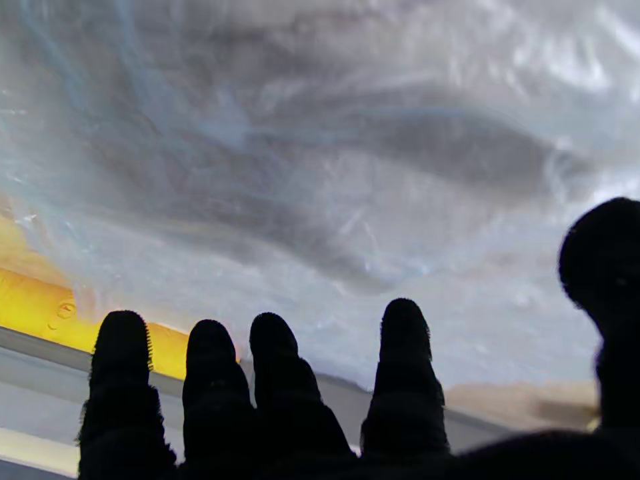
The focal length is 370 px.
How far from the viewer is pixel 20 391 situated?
0.353 meters

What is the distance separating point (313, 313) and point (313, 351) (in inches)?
5.58

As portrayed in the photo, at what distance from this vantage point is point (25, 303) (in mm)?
390

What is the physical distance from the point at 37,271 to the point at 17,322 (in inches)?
2.49

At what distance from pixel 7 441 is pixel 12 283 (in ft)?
0.548

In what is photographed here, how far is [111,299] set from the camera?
0.408 meters

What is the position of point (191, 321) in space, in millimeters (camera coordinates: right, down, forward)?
(-152, 96, 421)

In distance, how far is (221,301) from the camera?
330 millimetres

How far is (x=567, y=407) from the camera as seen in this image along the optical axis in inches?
15.08

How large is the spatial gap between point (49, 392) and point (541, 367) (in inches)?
18.39

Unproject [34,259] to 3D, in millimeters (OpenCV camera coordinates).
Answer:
(-288, 20, 345)

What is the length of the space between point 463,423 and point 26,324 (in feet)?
1.943

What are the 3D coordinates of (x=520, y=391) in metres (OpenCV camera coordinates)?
(0.194, 0.148, 0.368)

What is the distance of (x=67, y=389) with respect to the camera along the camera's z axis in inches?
14.63

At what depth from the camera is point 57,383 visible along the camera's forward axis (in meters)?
0.370

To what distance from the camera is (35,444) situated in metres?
0.339

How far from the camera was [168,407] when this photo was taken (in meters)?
0.409
